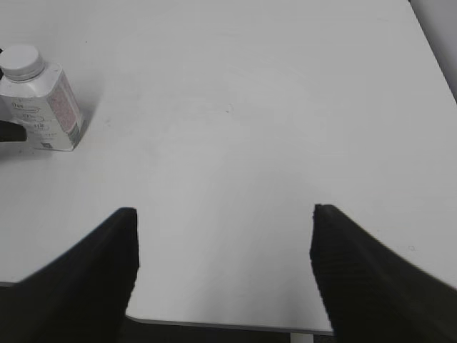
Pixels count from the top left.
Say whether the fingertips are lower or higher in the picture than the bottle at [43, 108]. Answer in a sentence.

In the picture, the fingertips appear lower than the bottle at [43, 108].

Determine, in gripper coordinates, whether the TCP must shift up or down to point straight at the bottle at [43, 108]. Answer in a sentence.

For pointing at the bottle at [43, 108], the required vertical shift in the end effector's frame is down.

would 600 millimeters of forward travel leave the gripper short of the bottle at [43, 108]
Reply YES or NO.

NO

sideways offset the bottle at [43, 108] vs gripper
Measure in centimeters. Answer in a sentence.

In the left-right direction, the bottle at [43, 108] is displaced from the claw by 19.0 centimeters to the left.

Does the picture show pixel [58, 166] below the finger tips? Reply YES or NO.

NO.

